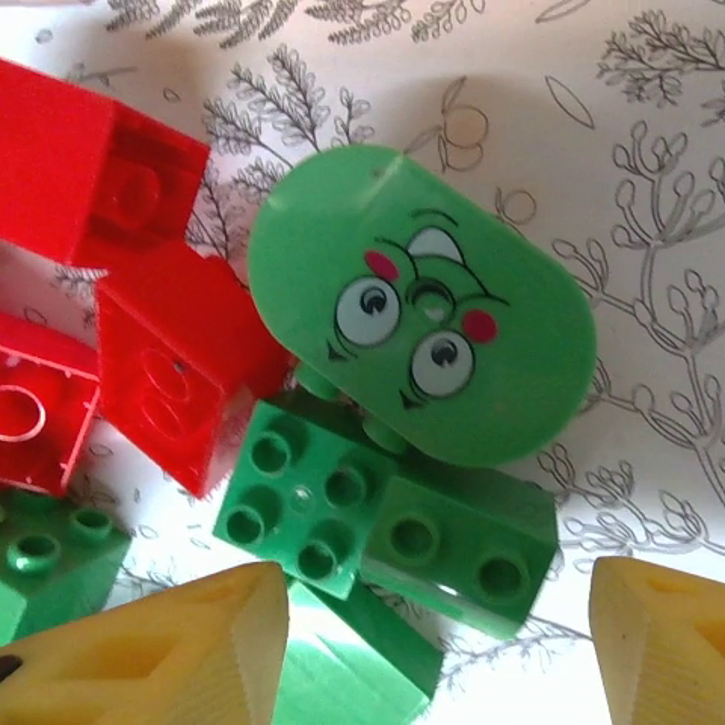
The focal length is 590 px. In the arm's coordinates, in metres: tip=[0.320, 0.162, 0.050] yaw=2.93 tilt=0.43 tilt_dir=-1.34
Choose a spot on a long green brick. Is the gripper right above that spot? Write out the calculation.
Long green brick: at (458, 552)
Going straight down, the gripper lands at: (444, 573)
Gap right in the image ≈ 0.002 m
Gap up in the image ≈ 0.004 m
Image right, in the arm's axes = (cos(yaw), sin(yaw)) = (cos(2.93), sin(2.93)) = (-0.978, 0.210)
Image up, in the arm's axes = (-sin(yaw), cos(yaw)) = (-0.210, -0.978)
Move = gap right * image right + gap up * image up = 0.002 * (-0.978, 0.210) + 0.004 * (-0.210, -0.978) = (-0.003, -0.003) m
Goal = tip + move = (0.320, 0.162) + (-0.003, -0.003) = (0.317, 0.159) m
Distance to move = sqrt((-0.003)^2 + (-0.003)^2) = 0.004 m
Lined up (within 0.02 m)? 0.004 < 0.02, so yes
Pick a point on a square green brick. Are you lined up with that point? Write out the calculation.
Square green brick: at (308, 506)
Going straight down, the gripper lands at: (444, 573)
Gap right in the image ≈ -0.028 m
Gap up in the image ≈ 0.007 m
Image right, in the arm's axes = (cos(yaw), sin(yaw)) = (cos(2.93), sin(2.93)) = (-0.978, 0.210)
Image up, in the arm's axes = (-sin(yaw), cos(yaw)) = (-0.210, -0.978)
Move = gap right * image right + gap up * image up = -0.028 * (-0.978, 0.210) + 0.007 * (-0.210, -0.978) = (0.026, -0.013) m
Goal = tip + move = (0.320, 0.162) + (0.026, -0.013) = (0.346, 0.149) m
Distance to move = sqrt(0.026^2 + (-0.013)^2) = 0.029 m
Lined up (within 0.02 m)? 0.029 >= 0.02, so no
